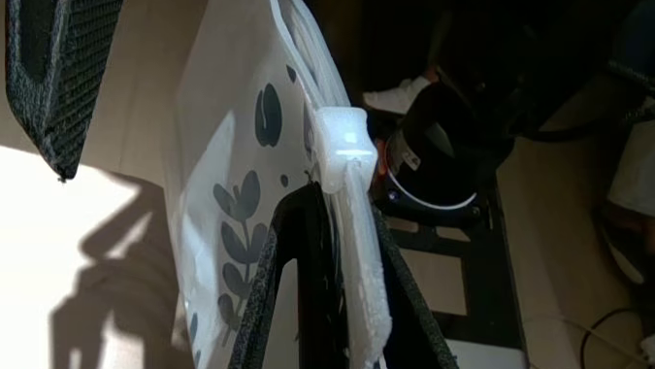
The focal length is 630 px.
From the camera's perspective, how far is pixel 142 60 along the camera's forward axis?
1.393 metres

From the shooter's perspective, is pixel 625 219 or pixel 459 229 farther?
pixel 625 219

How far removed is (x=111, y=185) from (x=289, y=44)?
24.4 centimetres

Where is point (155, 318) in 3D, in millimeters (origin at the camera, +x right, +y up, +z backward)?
(-87, -68, -312)

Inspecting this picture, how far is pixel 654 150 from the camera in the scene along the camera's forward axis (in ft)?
4.867

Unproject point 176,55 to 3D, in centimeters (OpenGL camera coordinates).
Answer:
(-34.5, 29.3, -143.9)

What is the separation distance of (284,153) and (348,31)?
4.567 ft

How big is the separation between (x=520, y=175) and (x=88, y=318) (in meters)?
1.501

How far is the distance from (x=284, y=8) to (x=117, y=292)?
0.219 m

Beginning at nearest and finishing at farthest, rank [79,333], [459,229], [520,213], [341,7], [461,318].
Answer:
1. [79,333]
2. [461,318]
3. [459,229]
4. [341,7]
5. [520,213]

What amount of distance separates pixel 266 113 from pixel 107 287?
0.673 ft

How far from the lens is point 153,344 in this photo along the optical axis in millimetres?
304

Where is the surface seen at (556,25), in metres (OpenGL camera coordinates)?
(0.138, 0.095, -0.402)

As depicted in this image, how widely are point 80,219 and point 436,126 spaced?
0.917 feet

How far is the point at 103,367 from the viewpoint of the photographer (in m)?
0.287

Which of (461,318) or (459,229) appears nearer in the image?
(461,318)

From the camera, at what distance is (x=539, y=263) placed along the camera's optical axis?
1515 millimetres

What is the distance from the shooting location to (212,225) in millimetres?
182

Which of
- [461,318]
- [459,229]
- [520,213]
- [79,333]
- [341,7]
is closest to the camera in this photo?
[79,333]

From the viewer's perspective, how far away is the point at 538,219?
62.91 inches

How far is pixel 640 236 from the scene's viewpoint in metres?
1.599

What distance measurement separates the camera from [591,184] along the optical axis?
176.1 cm

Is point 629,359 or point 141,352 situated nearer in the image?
point 141,352
